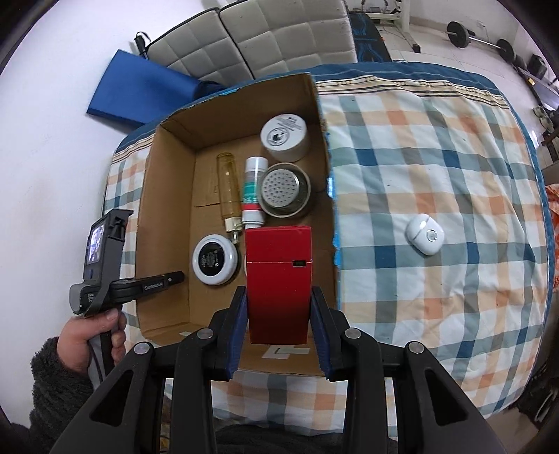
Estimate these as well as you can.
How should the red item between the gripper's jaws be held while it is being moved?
Firmly but gently, without crushing it

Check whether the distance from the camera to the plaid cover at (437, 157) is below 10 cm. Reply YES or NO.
NO

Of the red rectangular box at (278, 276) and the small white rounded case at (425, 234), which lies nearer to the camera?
The red rectangular box

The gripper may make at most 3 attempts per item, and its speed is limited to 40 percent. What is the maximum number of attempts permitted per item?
3 attempts

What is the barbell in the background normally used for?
Weight training

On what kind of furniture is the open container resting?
A bed

